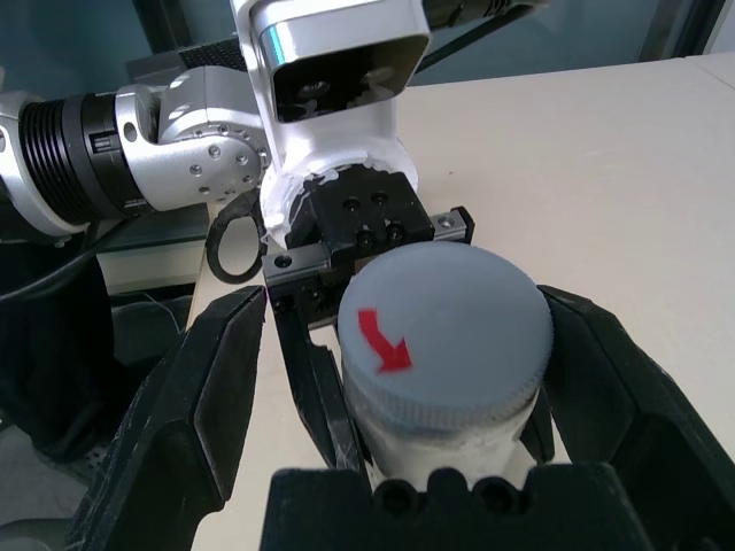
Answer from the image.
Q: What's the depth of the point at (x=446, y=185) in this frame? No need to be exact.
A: 46 centimetres
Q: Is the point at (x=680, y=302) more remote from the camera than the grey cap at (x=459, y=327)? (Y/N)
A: Y
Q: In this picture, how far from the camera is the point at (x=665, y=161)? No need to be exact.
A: 47 centimetres
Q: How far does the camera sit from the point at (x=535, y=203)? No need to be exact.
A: 43 centimetres
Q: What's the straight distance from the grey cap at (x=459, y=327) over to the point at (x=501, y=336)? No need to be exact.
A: 1 centimetre
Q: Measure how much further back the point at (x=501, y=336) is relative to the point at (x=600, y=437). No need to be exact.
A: 2 centimetres
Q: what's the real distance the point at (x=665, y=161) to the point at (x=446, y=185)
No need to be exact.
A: 23 centimetres
